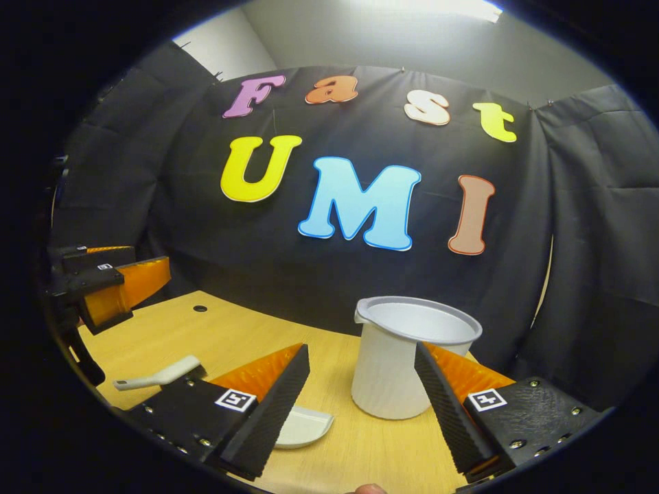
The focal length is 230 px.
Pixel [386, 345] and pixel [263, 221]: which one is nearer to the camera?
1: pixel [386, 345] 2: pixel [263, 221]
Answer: 1
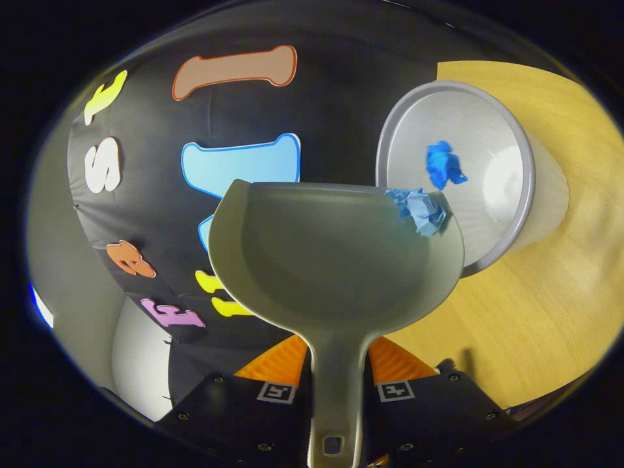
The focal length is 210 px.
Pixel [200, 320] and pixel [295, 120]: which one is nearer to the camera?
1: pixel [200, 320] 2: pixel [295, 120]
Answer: 2
